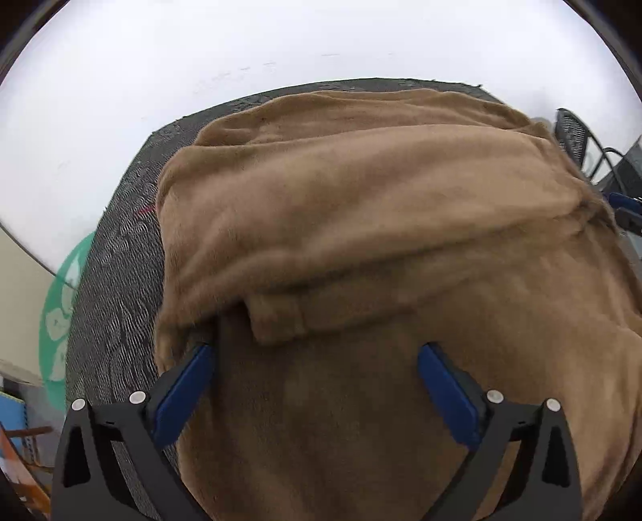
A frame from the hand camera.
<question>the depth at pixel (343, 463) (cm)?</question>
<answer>9.0 cm</answer>
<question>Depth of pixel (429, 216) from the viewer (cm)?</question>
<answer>12.4 cm</answer>
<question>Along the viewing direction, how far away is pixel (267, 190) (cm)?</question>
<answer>13.6 cm</answer>
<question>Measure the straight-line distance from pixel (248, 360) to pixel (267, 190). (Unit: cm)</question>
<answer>9.4 cm</answer>
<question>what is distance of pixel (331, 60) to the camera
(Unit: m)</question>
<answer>0.322 m</answer>
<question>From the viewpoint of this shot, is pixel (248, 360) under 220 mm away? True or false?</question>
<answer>true</answer>
